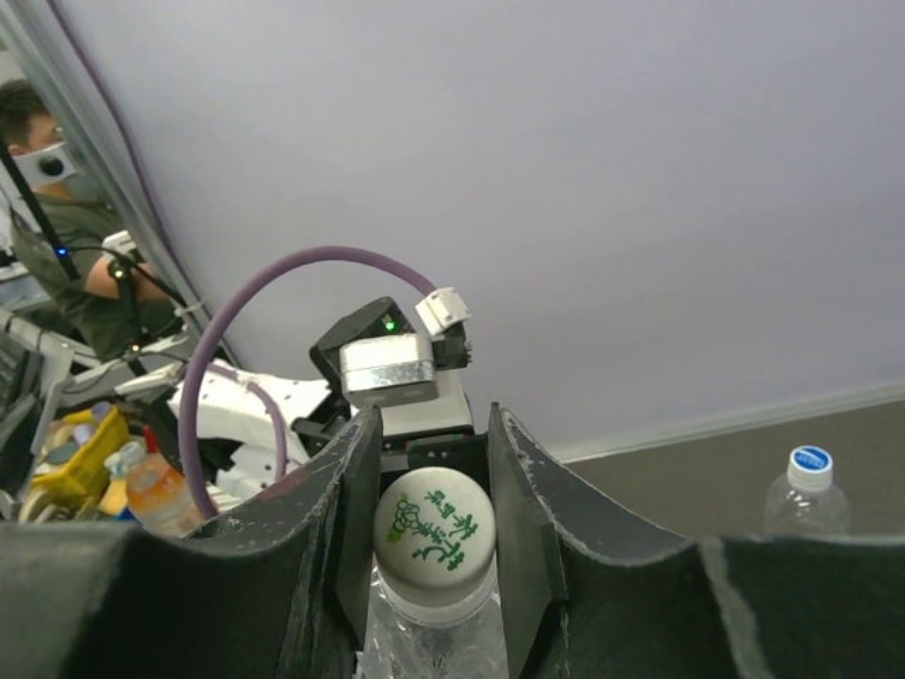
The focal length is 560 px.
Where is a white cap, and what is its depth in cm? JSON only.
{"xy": [434, 524], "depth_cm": 11.3}
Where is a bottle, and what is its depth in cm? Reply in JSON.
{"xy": [806, 502], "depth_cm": 46.0}
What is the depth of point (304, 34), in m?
0.581
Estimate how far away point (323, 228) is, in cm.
70.3
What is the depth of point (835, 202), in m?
0.653
